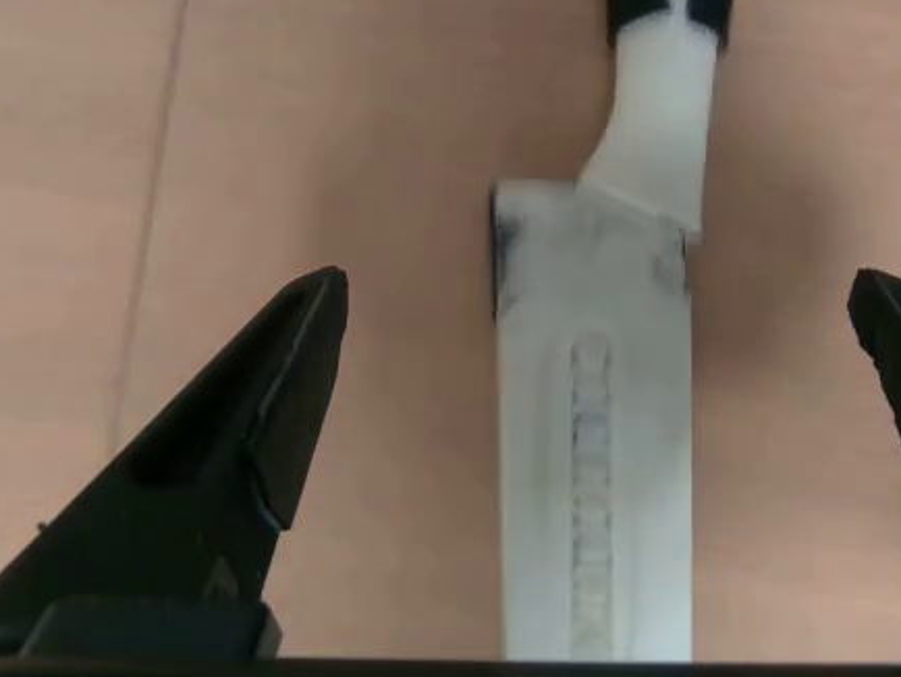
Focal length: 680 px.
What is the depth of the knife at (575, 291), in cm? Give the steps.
Actual size ≈ 4.6 cm
Edges: (493, 286), (690, 299)
Apparent size = sqrt((690 - 493)^2 + (299 - 286)^2) = 197 px
Depth = focal length * actual size / apparent size = 680 * 4.6 / 197 = 15.9 cm
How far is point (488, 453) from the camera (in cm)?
16.5
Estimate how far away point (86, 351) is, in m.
0.17
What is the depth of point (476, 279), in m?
0.17
